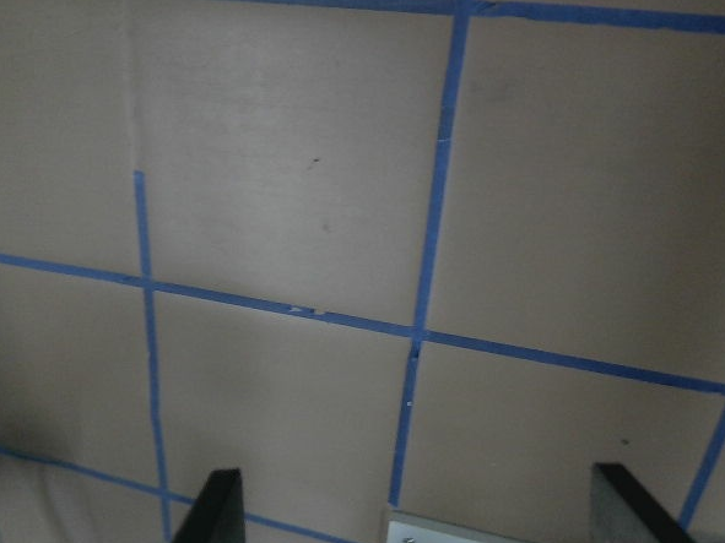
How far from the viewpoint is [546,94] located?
37.0 cm

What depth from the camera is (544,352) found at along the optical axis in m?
0.439

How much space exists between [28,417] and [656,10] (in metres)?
0.690

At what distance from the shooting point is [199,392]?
21.58 inches

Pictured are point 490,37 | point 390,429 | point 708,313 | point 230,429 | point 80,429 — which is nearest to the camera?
point 490,37

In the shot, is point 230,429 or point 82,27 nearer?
point 82,27

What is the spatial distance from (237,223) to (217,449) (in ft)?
0.798

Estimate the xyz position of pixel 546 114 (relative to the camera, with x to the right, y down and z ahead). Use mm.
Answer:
(121, -103, 374)

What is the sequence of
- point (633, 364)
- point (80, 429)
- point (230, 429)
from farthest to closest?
point (80, 429)
point (230, 429)
point (633, 364)

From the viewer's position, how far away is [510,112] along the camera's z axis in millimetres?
379

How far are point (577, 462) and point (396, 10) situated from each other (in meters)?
0.377

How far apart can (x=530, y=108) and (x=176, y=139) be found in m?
0.269

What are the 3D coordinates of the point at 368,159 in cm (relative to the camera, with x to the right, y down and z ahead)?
(0.4, -8.2, 41.8)

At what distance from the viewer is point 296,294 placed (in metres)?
0.479

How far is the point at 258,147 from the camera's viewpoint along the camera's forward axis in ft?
1.434

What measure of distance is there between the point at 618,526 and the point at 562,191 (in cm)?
29.7

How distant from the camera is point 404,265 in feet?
1.452

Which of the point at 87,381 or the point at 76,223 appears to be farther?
the point at 87,381

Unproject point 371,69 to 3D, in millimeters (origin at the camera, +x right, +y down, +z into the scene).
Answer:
(6, -139, 393)

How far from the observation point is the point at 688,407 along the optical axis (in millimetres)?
426

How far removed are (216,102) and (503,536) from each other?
44.9 cm

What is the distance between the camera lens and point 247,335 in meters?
0.508

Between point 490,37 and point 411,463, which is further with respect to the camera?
point 411,463
